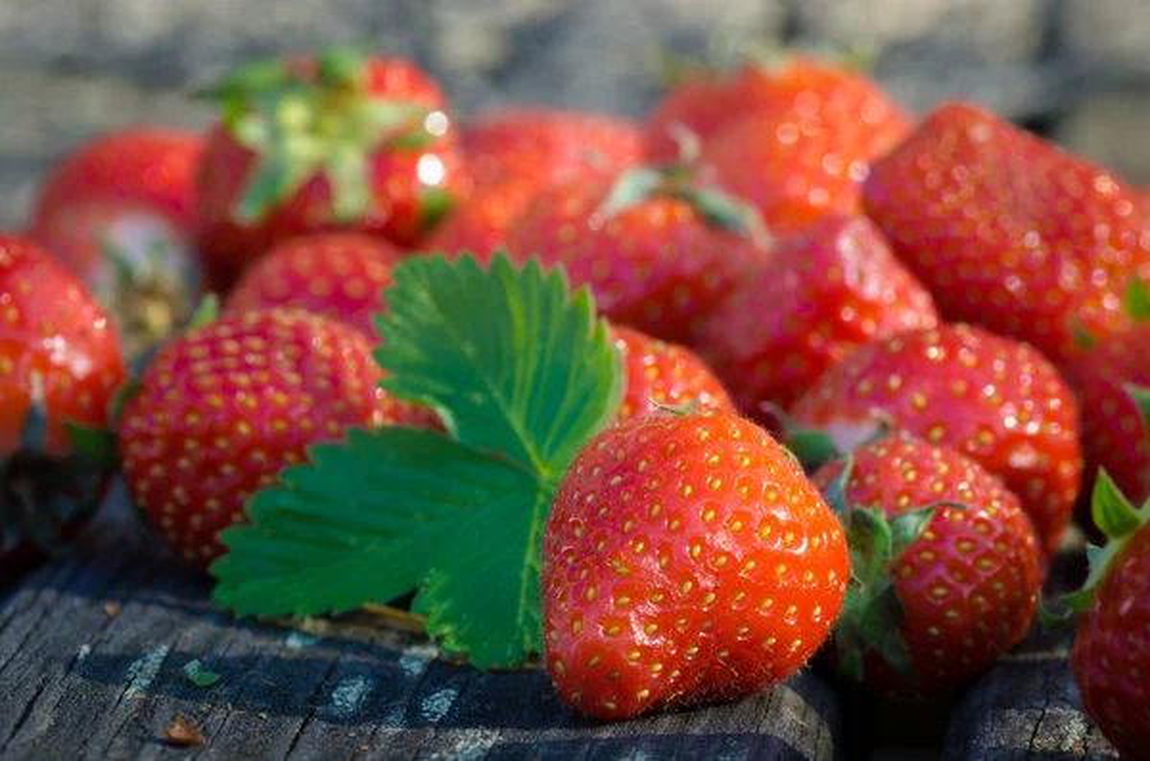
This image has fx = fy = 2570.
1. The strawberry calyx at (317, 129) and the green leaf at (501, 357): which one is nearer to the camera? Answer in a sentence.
Of the strawberry calyx at (317, 129) and the green leaf at (501, 357), the shallower in depth is the green leaf.
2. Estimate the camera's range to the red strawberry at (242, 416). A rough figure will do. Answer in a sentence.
From where the picture was taken, the red strawberry at (242, 416) is about 0.30 m away.
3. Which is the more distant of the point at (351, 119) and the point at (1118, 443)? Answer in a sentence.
For the point at (351, 119) versus the point at (1118, 443), the deeper object is the point at (351, 119).
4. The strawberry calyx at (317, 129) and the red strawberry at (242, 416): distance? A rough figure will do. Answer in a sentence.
The direct distance between the strawberry calyx at (317, 129) and the red strawberry at (242, 416) works out to 0.10 m.
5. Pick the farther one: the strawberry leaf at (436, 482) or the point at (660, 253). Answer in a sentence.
Comparing the strawberry leaf at (436, 482) with the point at (660, 253), the object at greater depth is the point at (660, 253).
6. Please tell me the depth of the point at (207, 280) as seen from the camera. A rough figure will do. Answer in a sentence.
The point at (207, 280) has a depth from the camera of 0.40 m.
